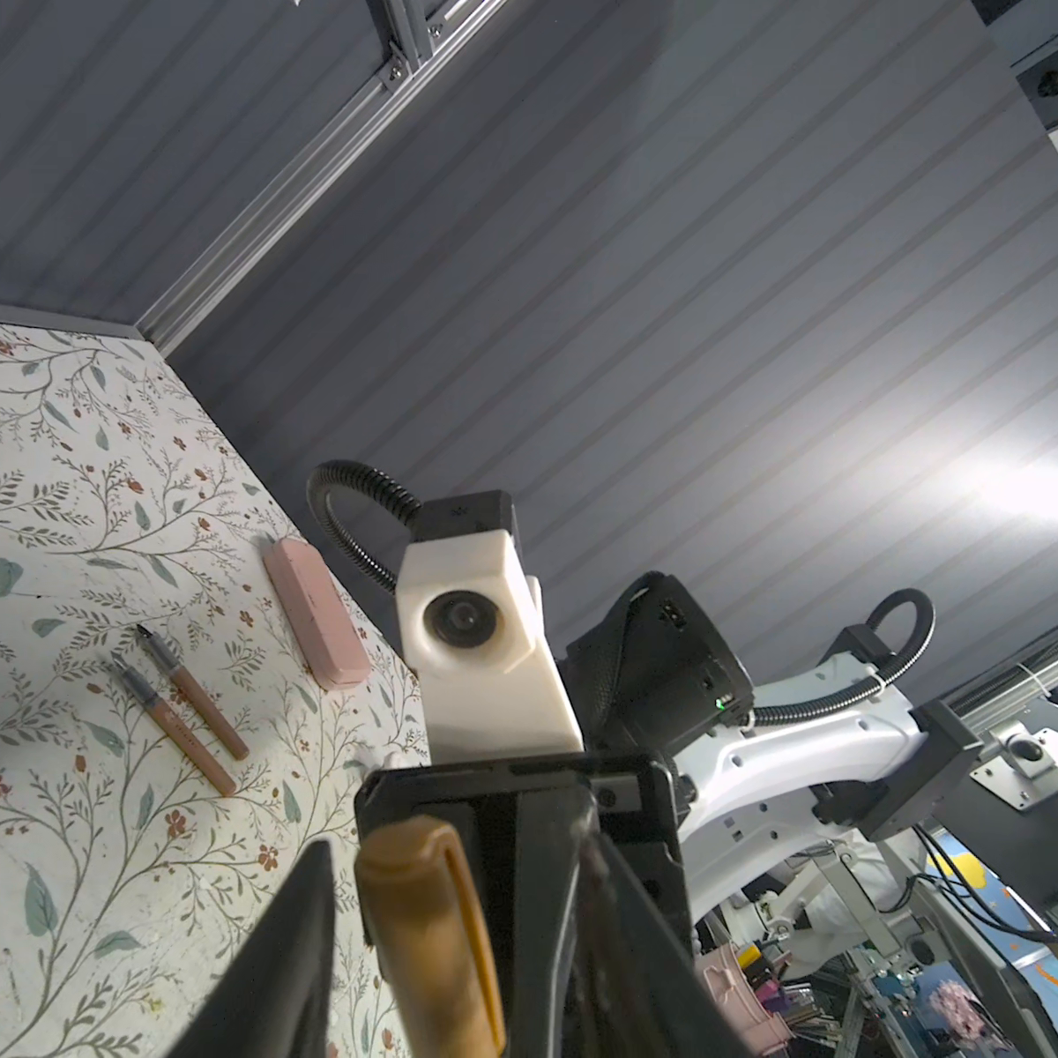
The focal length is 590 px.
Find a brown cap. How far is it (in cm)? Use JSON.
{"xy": [420, 905], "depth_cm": 8.4}
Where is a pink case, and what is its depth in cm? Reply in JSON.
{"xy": [320, 622], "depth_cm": 60.5}
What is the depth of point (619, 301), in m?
0.718
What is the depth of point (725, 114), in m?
0.667
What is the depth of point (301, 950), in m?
0.072
